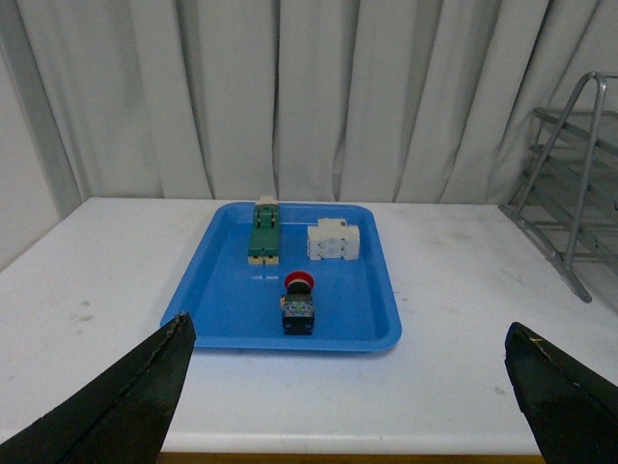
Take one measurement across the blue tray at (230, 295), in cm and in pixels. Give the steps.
Real size ≈ 26.8 cm
Opposite edges: (185, 273), (389, 279)
Size in the image = √((389 − 185)² + (279 − 273)²) = 204 px
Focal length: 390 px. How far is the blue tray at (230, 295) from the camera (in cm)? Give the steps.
Depth = focal length × real size ÷ size in the image = 390 × 26.8 ÷ 204 = 51.2 cm
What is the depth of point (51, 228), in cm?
67.7
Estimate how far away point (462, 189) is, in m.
0.726
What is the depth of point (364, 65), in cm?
58.9
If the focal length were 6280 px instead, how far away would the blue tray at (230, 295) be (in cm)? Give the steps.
Depth = focal length × real size ÷ size in the image = 6280 × 26.8 ÷ 204 = 825.0 cm
